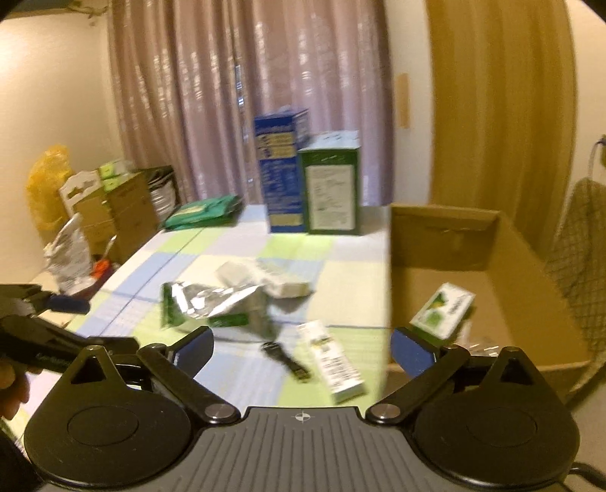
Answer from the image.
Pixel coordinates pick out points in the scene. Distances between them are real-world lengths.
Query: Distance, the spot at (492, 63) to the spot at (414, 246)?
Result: Somewhere around 563mm.
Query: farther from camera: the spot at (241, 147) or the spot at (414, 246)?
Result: The spot at (241, 147) is the more distant one.
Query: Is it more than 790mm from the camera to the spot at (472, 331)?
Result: No
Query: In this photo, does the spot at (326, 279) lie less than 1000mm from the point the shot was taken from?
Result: Yes
